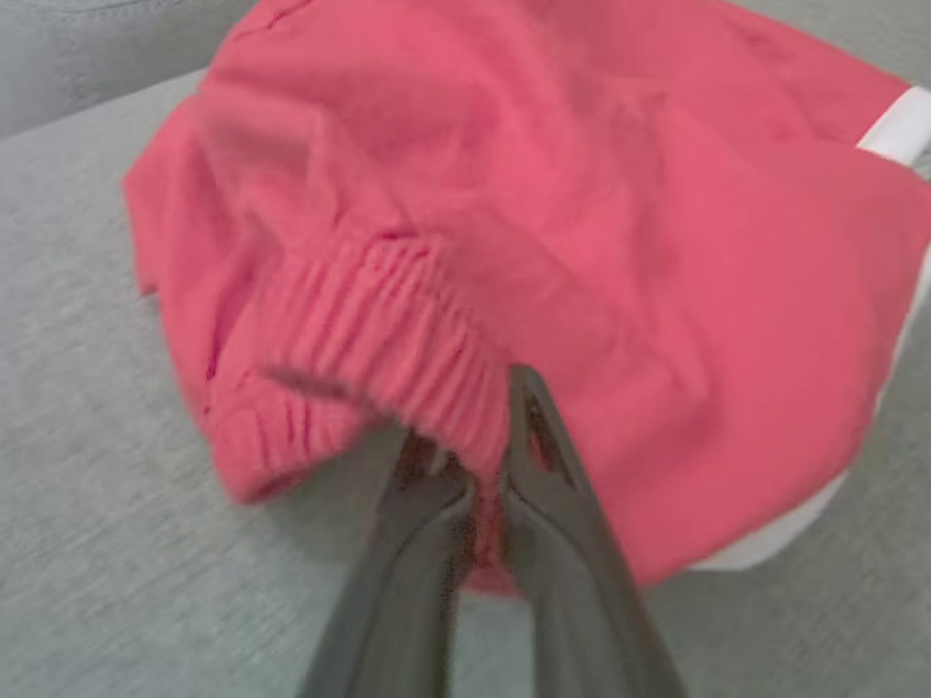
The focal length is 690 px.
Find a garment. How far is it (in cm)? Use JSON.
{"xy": [505, 159], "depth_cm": 15.4}
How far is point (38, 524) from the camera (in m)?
0.146
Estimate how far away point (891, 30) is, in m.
0.296
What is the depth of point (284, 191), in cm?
13.4
